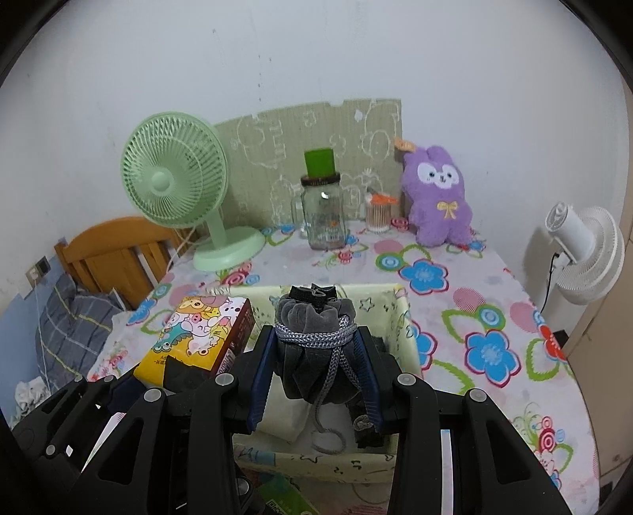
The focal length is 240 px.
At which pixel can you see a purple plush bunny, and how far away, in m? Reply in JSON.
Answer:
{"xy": [439, 197], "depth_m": 0.399}

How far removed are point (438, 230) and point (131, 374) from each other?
1.545 feet

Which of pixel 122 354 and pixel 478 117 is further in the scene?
pixel 478 117

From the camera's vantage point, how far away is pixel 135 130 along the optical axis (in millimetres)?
271

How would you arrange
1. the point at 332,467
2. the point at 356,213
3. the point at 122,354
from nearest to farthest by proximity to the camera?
1. the point at 332,467
2. the point at 122,354
3. the point at 356,213

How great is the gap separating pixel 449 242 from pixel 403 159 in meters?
0.211

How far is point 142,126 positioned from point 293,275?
374 mm

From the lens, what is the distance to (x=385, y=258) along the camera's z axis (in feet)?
1.367

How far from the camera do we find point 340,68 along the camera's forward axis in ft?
1.235

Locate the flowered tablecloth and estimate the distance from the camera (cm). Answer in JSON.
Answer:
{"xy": [487, 348], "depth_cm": 23.1}

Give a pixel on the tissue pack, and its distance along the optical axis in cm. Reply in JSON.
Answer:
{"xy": [201, 332], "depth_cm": 12.2}

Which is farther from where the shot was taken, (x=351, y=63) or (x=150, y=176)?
(x=351, y=63)

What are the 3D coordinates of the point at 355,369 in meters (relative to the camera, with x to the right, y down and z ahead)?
(0.019, 0.046, 0.108)

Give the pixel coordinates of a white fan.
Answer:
[586,254]

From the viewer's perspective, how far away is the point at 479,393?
6.3 centimetres

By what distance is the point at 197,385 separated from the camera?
0.096m

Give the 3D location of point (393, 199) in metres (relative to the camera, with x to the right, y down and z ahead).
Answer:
(0.151, -0.138, 0.435)

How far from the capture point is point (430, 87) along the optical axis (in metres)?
0.372

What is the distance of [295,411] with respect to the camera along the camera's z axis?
0.188 m

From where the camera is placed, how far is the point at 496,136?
40.0cm

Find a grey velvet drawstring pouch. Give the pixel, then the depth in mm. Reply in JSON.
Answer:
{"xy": [312, 317], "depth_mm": 107}

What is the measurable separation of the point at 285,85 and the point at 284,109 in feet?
0.184
